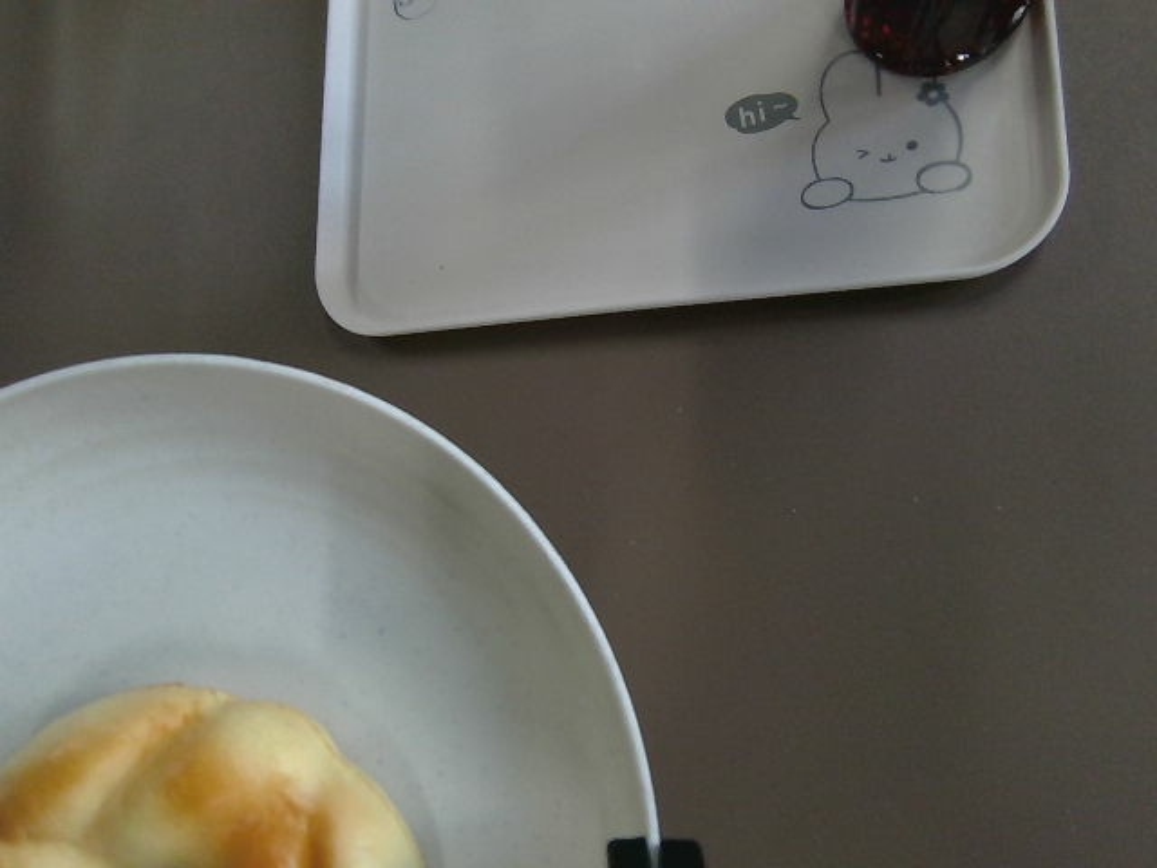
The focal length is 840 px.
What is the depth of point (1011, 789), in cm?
27.4
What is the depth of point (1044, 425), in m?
0.285
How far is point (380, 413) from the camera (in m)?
0.176
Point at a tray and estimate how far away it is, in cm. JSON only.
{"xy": [536, 158], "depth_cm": 36.3}
